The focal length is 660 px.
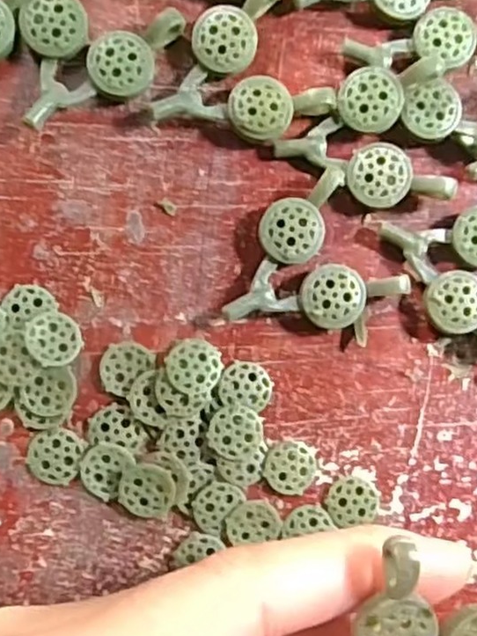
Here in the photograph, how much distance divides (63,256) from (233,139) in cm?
4.6

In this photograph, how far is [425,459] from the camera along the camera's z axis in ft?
0.488

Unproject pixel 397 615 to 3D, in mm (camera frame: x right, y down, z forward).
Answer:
(26, 48, 106)

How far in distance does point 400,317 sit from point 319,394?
0.026m

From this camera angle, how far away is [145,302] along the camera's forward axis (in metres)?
0.145

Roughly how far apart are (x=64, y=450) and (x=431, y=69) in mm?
113

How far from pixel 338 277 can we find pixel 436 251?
27 millimetres

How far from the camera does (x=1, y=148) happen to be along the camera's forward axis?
144 millimetres

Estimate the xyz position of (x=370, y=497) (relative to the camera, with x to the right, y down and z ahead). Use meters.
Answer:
(0.029, 0.040, 0.146)

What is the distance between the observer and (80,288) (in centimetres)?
14.3

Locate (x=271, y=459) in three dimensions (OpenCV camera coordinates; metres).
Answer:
(0.007, 0.031, 0.143)

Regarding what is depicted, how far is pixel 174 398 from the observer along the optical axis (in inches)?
5.51

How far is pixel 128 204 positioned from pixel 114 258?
0.48 inches

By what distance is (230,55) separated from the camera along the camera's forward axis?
14.5 centimetres

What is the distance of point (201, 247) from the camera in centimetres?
14.7

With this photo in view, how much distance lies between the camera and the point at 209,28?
0.145m

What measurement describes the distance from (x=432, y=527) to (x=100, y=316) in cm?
8.7

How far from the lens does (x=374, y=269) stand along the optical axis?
0.497ft
